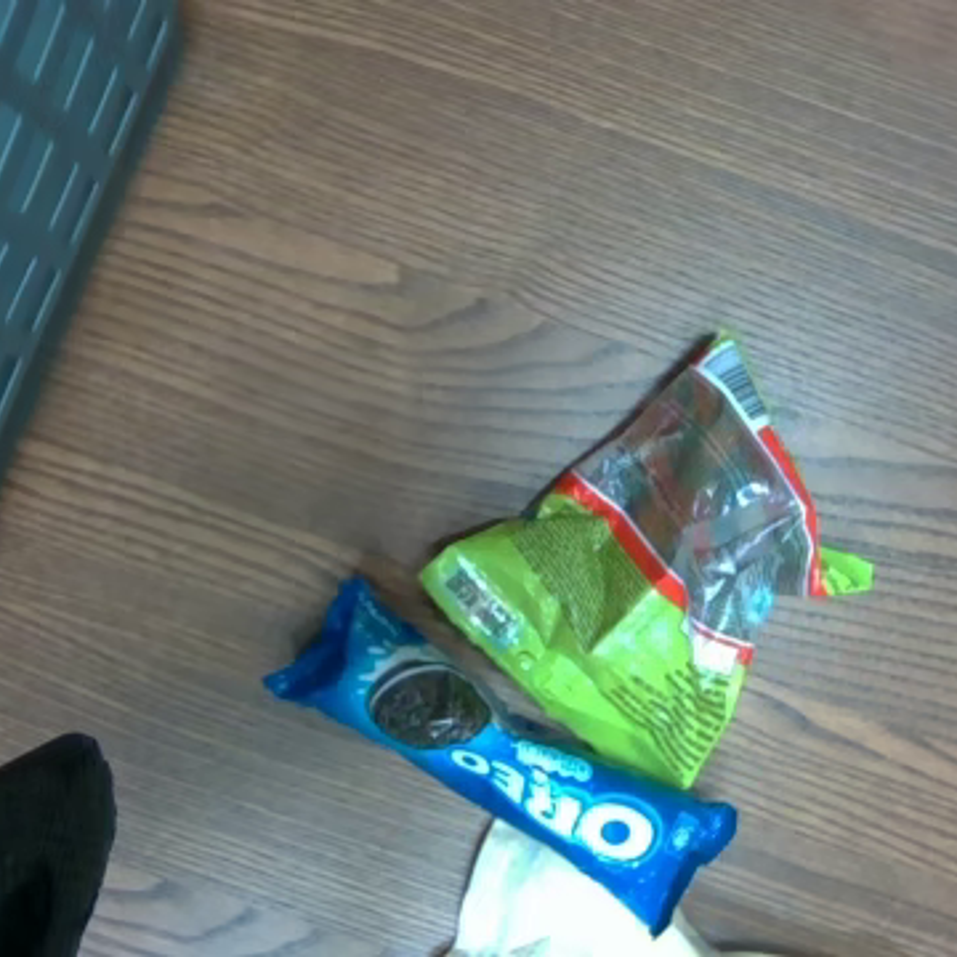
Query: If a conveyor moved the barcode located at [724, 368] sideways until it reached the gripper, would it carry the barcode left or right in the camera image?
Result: left
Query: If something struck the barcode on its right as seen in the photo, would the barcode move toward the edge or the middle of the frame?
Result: the middle
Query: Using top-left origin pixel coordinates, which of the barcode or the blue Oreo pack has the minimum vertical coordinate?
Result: the barcode
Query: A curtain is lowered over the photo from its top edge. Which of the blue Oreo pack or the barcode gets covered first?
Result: the barcode
